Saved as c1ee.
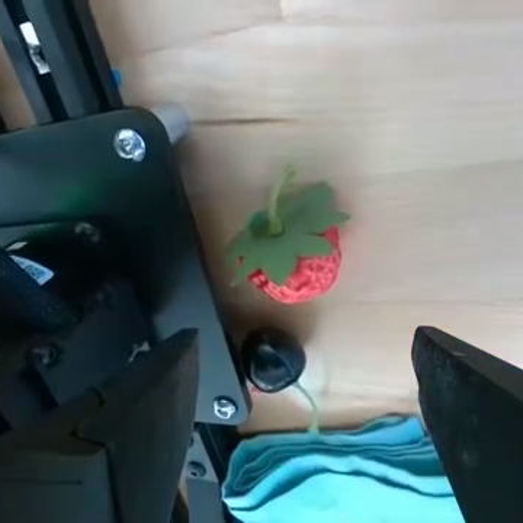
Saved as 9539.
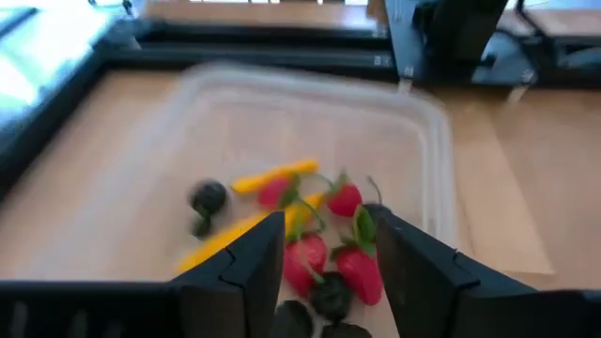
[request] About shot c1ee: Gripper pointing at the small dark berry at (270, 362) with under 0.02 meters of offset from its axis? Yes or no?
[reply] no
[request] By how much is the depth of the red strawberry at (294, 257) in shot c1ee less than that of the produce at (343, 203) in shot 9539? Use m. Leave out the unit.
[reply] 0.051
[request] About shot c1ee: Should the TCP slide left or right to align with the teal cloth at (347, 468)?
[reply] right
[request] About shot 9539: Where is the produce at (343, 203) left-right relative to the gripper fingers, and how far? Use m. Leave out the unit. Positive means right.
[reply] +0.016
